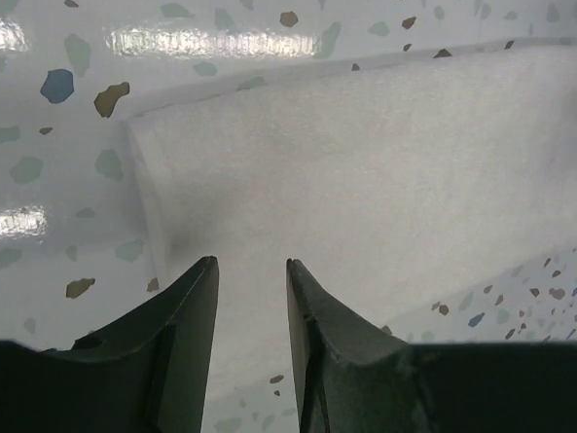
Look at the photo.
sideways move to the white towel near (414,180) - right 9.9 centimetres
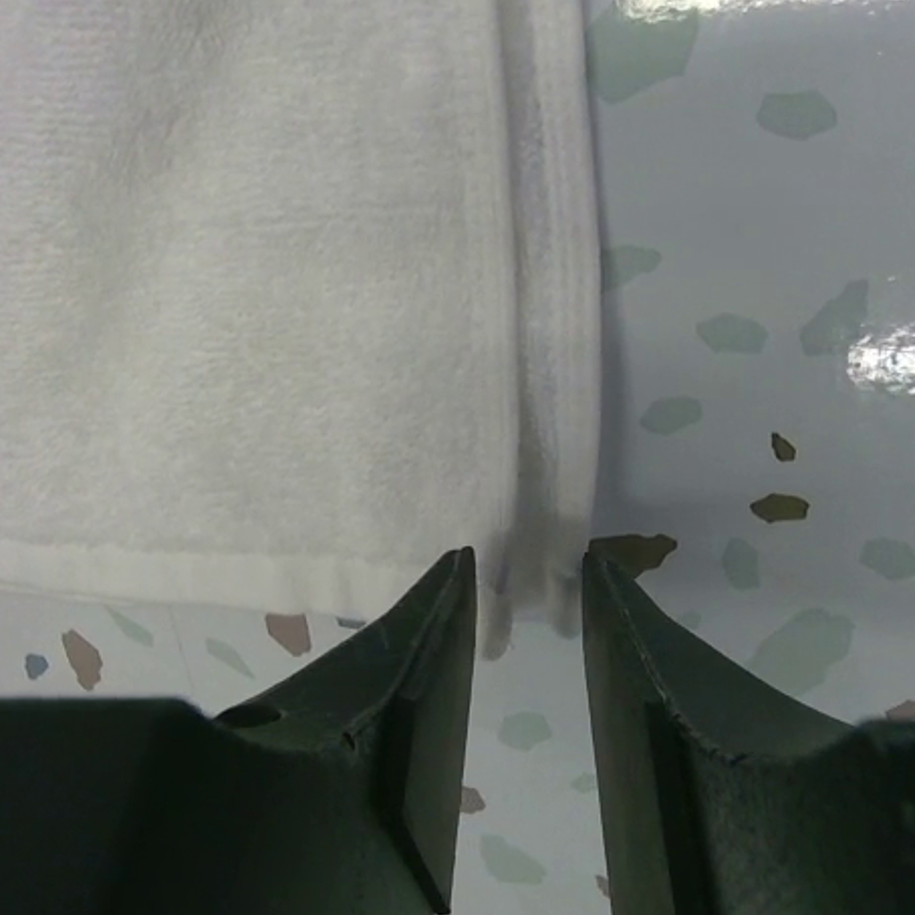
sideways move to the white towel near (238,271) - left 5.7 centimetres
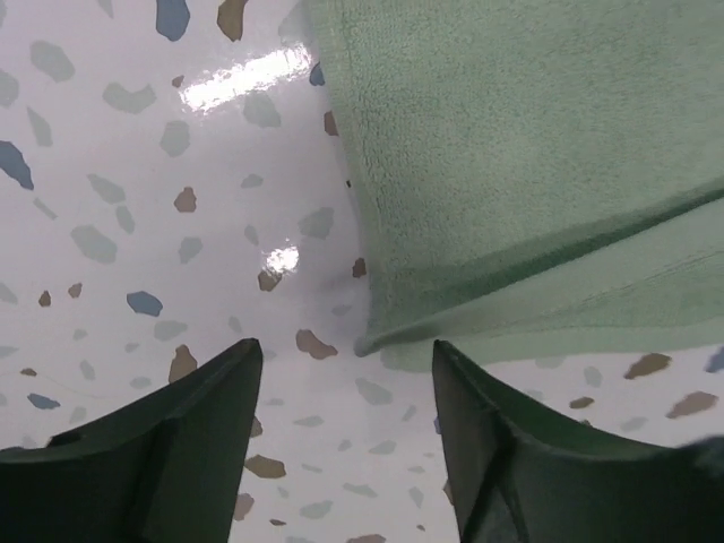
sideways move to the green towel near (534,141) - right 6.7 centimetres
